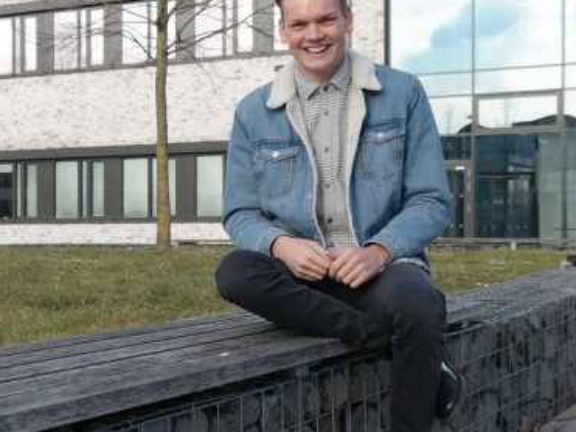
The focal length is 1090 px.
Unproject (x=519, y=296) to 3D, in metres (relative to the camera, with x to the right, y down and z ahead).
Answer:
(1.40, 0.50, 7.07)

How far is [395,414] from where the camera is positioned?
3.84 m

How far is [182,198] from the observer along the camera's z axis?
1091 inches

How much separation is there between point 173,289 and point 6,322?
2660 millimetres

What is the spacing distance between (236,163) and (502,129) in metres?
24.4

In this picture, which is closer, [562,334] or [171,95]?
[562,334]

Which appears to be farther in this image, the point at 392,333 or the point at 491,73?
the point at 491,73

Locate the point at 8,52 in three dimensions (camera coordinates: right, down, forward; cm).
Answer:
(-751, -446, 2885)

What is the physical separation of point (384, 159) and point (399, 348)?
0.70 meters

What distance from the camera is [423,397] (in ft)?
12.4

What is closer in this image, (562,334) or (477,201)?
(562,334)

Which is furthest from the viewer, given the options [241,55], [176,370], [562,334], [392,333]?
[241,55]

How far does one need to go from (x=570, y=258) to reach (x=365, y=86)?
8.71 meters

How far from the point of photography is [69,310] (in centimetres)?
833

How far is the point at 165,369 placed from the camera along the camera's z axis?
3.03 metres

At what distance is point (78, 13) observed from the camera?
93.0ft

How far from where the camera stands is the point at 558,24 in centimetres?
2737

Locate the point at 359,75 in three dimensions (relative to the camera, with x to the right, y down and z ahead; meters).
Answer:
(0.25, -0.51, 4.09)

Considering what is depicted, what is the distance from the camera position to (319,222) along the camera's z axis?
4042 mm

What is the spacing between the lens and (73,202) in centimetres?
2854

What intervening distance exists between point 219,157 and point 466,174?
606 centimetres

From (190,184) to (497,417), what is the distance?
22347mm

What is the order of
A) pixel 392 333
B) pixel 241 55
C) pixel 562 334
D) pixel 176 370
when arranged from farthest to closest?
pixel 241 55, pixel 562 334, pixel 392 333, pixel 176 370
